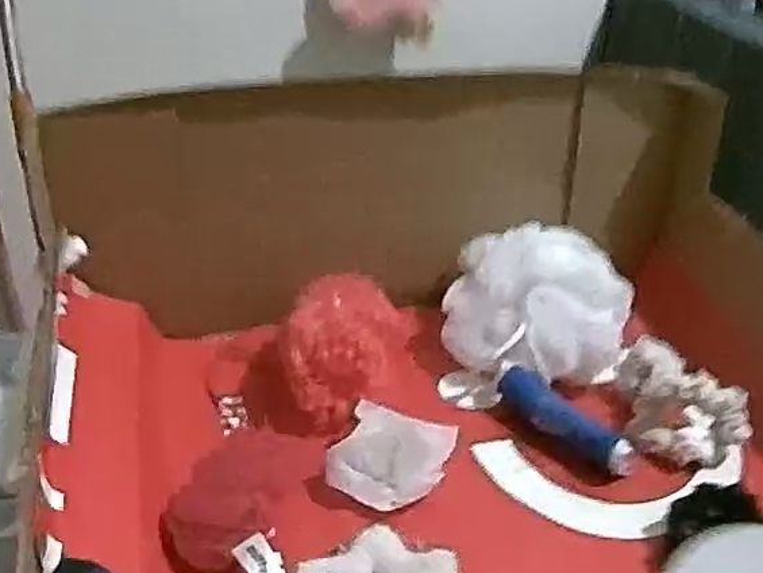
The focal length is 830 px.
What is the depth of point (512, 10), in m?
1.315
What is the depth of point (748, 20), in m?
1.148
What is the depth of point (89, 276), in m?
0.393
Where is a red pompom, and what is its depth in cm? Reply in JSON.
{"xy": [343, 333], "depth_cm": 36.7}
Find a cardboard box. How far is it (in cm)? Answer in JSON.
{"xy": [208, 204], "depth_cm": 39.8}
